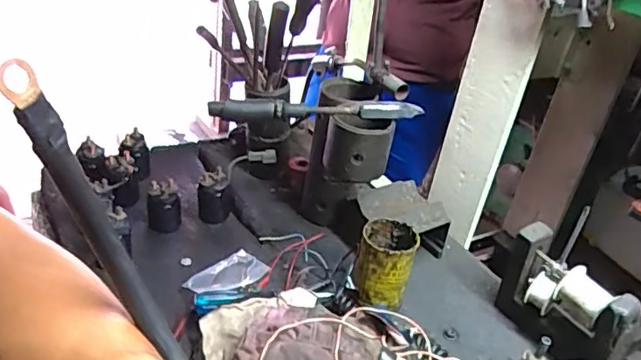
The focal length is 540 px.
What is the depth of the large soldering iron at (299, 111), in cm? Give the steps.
Edges: (208, 111), (424, 111)
True span parallel to the image plane: about 29.0 cm
Span in pixels = 424 - 208 = 216 px
Distance from the camera = focal length * true span / span in pixels = 540 * 29.0 / 216 = 72.5 cm
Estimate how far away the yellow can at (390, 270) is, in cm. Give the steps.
Edges: (395, 220), (373, 305)
True span parallel to the image plane: about 11.9 cm
Span in pixels = sqrt((395 - 373)^2 + (305 - 220)^2) = 88 px
Distance from the camera = focal length * true span / span in pixels = 540 * 11.9 / 88 = 73.0 cm
